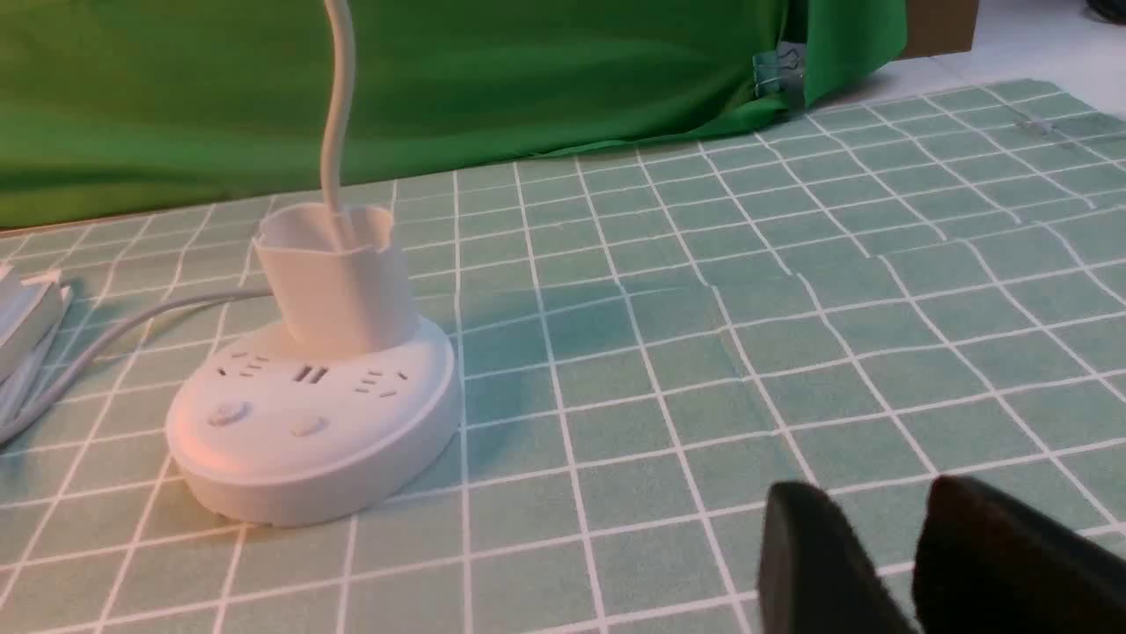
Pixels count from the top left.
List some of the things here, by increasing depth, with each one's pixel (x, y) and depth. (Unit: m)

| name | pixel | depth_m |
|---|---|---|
| white round power strip | [265, 431] | 0.349 |
| green cloth | [107, 106] | 0.608 |

